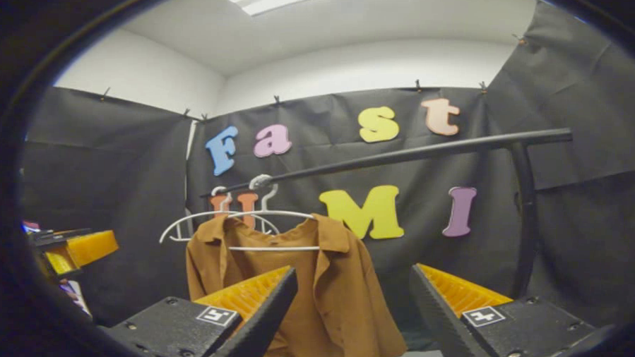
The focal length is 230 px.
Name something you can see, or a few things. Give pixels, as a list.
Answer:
- shirt (339, 300)

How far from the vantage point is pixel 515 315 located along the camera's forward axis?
0.168ft

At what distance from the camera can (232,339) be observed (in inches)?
2.44

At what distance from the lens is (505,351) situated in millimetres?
33

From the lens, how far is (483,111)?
4.482 ft

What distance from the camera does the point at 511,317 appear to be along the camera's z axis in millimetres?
51

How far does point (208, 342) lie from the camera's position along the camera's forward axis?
2.14 inches
